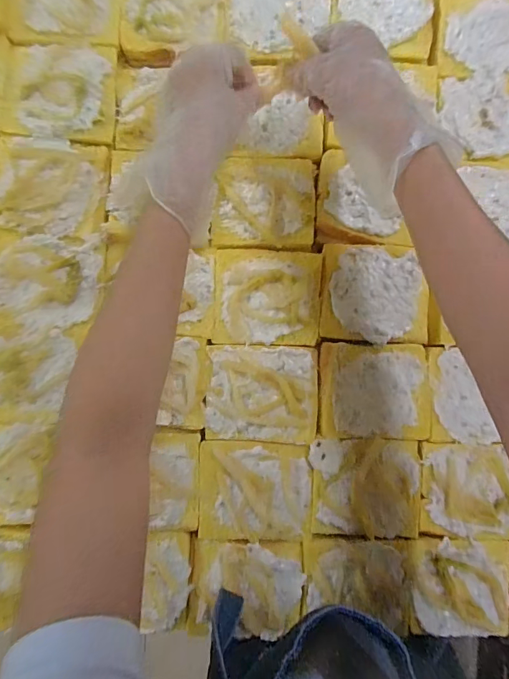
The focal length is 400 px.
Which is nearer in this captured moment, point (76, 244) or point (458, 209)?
point (458, 209)

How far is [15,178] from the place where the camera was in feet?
1.21

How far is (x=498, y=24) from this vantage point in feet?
1.31

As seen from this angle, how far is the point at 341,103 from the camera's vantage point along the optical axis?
0.28m

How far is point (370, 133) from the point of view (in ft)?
0.89

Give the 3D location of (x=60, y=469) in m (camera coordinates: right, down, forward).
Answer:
(-0.102, 0.069, 0.214)

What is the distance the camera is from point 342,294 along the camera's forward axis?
0.38m

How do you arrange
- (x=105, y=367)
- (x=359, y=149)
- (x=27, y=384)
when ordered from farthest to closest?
(x=27, y=384)
(x=359, y=149)
(x=105, y=367)

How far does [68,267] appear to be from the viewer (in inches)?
14.52

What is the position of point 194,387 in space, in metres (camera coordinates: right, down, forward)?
(-0.055, 0.044, 0.373)

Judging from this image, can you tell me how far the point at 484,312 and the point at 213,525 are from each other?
0.940 ft

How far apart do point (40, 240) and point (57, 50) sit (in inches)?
7.02

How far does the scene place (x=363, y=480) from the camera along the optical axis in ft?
1.22

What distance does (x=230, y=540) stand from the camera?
37.1 cm

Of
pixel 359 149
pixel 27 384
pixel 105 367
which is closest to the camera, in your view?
pixel 105 367

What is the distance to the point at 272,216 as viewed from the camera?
0.38 meters

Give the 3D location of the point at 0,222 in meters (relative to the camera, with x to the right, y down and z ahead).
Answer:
(-0.230, -0.106, 0.366)

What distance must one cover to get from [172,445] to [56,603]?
0.18 metres

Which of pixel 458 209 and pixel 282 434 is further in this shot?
pixel 282 434

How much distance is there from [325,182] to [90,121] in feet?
0.74

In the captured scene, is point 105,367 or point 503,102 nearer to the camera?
point 105,367

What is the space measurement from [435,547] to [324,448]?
0.14 metres

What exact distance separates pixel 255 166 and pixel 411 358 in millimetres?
234
